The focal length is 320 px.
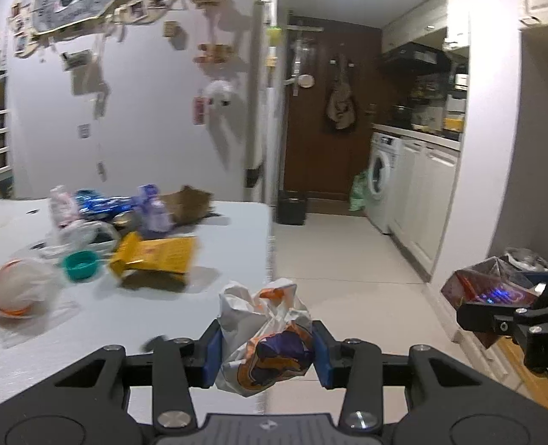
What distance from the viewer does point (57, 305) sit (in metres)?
0.272

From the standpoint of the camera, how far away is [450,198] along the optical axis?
1.564 metres

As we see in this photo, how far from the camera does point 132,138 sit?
112.4 cm

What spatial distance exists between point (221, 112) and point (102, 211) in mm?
783

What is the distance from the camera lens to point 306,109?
304.6cm

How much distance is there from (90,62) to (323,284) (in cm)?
164.0

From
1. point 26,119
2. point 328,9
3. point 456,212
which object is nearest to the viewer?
point 26,119

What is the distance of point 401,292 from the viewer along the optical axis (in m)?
1.745

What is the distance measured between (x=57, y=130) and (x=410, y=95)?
3.134 metres

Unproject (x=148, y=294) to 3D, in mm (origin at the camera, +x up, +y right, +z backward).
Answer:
(-74, -133, -310)

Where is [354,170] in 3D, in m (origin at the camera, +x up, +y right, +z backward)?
(0.559, 0.851, -3.266)

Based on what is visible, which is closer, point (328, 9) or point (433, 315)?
point (433, 315)

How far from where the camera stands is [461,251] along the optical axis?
1.382 meters

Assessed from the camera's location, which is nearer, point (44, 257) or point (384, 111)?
point (44, 257)

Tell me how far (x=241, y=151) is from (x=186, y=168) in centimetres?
22.0

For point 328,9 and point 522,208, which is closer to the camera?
point 522,208

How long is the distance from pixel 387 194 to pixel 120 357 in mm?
2671

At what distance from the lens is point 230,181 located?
1185 millimetres

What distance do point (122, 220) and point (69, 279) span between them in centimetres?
12.6

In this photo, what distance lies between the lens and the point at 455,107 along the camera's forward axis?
2.206m

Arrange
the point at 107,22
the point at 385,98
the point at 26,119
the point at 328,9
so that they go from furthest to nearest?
the point at 385,98, the point at 328,9, the point at 26,119, the point at 107,22

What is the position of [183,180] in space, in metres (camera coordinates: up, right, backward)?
(0.165, -0.344, -1.184)

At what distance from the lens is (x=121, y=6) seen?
92.6 cm
